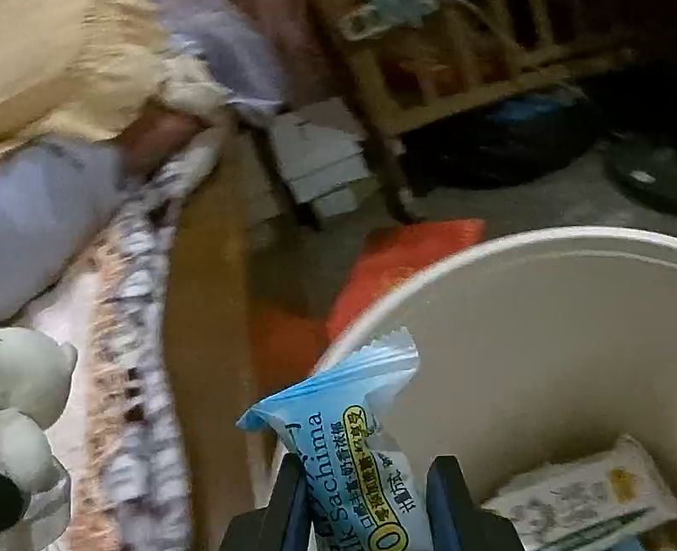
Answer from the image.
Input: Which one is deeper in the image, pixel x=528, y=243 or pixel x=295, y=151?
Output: Pixel x=295, y=151
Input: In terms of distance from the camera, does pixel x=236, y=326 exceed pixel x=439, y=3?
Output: No
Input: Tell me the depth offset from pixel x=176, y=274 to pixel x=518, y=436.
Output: Roughly -6.9 cm
